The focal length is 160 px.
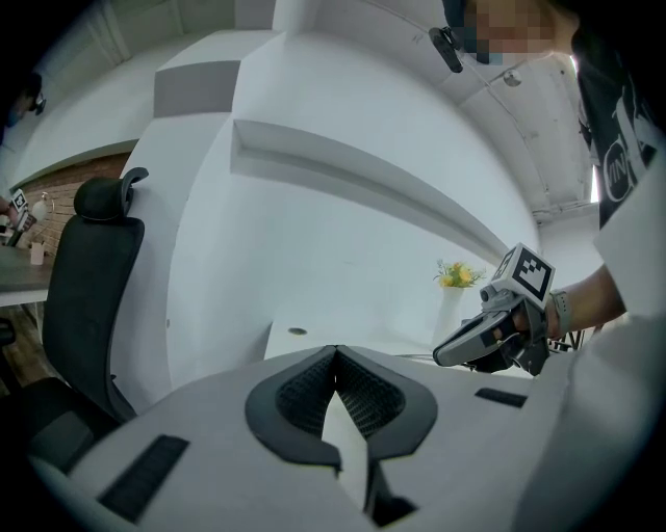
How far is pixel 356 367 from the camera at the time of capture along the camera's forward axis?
7.4cm

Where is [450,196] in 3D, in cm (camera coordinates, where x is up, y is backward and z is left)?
(37.9, -70.4, -63.7)

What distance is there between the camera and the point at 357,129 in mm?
543

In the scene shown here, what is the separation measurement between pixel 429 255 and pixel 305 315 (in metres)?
0.772

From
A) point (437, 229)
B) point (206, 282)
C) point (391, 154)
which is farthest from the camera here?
point (437, 229)

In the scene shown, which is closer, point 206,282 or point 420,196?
point 206,282

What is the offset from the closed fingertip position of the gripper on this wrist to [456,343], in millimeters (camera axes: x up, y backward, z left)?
(-41, -41, -141)

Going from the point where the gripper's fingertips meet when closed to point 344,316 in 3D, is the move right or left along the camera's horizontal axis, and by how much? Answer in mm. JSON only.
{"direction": "right", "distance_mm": 42}

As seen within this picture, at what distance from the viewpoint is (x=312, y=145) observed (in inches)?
21.98

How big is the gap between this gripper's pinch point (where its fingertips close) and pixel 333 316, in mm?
576

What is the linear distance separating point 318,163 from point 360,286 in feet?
1.993

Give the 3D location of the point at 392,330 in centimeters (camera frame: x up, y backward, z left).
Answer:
(-32.6, -72.5, -29.6)

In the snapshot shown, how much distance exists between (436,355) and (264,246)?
61.4 centimetres

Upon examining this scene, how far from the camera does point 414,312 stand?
2.642ft

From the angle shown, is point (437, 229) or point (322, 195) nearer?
point (322, 195)

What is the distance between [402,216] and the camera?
79.7 cm

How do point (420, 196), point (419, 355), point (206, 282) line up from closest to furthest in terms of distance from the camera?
1. point (419, 355)
2. point (206, 282)
3. point (420, 196)

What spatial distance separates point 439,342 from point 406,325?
0.328 metres

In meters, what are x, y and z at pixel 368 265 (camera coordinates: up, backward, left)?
(0.002, -0.722, -0.165)

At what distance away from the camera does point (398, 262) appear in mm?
775

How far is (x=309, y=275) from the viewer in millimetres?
637

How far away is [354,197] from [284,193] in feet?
1.053

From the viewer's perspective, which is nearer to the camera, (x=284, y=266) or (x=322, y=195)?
(x=284, y=266)

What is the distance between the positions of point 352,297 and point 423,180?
25.92 inches

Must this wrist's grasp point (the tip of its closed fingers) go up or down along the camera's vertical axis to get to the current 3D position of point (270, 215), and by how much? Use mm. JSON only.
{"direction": "up", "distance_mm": 258}

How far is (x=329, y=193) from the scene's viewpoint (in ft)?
2.208

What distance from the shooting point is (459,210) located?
79.4 cm
